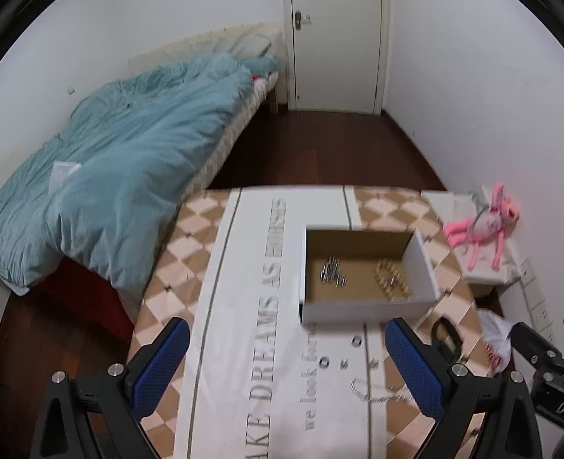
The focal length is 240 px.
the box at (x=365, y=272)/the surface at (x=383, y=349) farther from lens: box at (x=365, y=272)
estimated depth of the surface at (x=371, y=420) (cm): 20.5
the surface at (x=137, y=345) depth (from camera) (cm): 28.3
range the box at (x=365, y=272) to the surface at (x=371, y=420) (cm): 22.5
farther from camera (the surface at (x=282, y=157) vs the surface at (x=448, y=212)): surface at (x=282, y=157)
